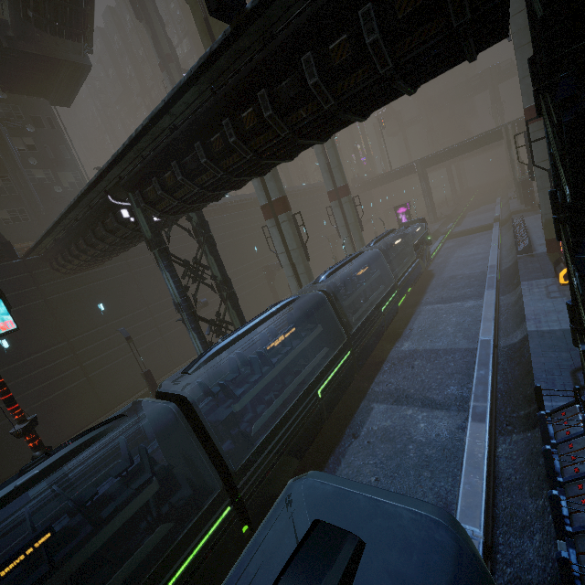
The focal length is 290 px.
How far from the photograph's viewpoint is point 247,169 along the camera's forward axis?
31.0 ft

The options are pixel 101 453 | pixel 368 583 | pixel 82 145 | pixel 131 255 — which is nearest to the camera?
pixel 368 583

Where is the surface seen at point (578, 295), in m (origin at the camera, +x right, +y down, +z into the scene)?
(6.27, 0.07, 6.42)

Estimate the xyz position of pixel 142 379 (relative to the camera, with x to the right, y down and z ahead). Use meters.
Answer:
(-12.17, 7.06, 23.67)

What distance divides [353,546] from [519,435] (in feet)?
32.9

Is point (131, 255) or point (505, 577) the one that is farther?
point (131, 255)

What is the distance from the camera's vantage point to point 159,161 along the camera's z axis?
970 centimetres

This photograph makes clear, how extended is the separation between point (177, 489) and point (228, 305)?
8.24 metres

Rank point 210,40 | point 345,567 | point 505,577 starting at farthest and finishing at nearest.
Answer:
point 210,40, point 505,577, point 345,567

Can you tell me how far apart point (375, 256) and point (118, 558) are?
1901 cm

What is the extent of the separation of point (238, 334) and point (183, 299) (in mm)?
3903

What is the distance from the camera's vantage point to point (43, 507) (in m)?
13.3

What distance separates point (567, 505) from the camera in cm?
656

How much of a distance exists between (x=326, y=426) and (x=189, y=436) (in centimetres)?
775

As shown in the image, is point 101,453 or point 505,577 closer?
point 505,577

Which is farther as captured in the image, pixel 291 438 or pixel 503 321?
pixel 503 321

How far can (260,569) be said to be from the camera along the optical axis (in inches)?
343

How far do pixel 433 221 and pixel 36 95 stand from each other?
58230 mm

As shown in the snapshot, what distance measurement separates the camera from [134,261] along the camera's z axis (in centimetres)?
2434

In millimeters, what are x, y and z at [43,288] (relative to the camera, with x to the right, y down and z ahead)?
(-16605, -274, 19500)

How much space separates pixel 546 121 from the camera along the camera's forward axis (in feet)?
20.9

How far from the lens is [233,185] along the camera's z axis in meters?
11.0

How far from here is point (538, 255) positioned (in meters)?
21.9
